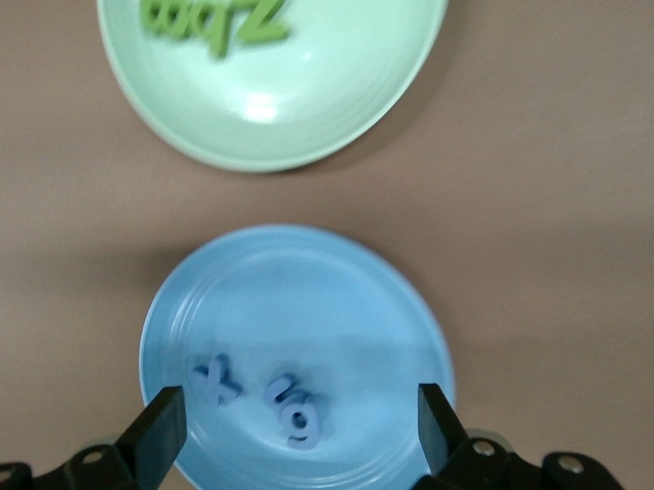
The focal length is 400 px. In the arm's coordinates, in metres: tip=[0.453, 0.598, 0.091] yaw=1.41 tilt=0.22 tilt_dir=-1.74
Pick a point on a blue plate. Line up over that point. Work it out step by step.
Blue plate: pixel (307, 296)
Going straight down, the gripper lands at: (342, 324)
Error right in the image ≈ -0.022 m
Error up in the image ≈ 0.018 m
Image right, in the arm's axes = (cos(yaw), sin(yaw)) = (cos(1.41), sin(1.41)) = (0.160, 0.987)
Image up, in the arm's axes = (-sin(yaw), cos(yaw)) = (-0.987, 0.160)
Move = error right × image right + error up × image up = -0.022 × (0.160, 0.987) + 0.018 × (-0.987, 0.160) = (-0.021, -0.019) m
New position = tip + move = (0.453, 0.598) + (-0.021, -0.019) = (0.432, 0.579) m
Distance to move = √((-0.021)² + (-0.019)²) = 0.028 m
Already lined up (within 0.02 m)? 0.028 ≥ 0.02, so no
